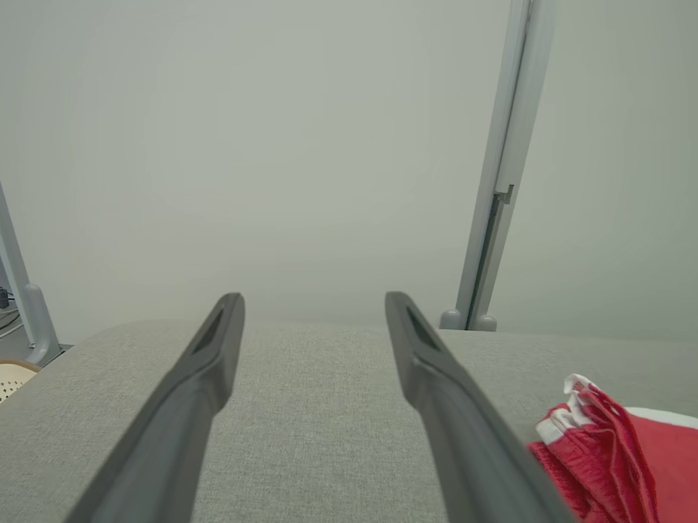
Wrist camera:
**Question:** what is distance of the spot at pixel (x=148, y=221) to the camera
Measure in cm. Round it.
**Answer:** ~72 centimeters

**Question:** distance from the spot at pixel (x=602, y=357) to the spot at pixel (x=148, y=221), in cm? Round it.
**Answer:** ~79 centimeters

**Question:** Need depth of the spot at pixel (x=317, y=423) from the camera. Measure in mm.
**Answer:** ~281 millimeters

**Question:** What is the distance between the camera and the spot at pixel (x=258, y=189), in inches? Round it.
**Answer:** ~27 inches

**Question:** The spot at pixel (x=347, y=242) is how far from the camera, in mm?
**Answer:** ~726 millimeters

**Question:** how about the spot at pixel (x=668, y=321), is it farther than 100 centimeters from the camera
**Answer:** No

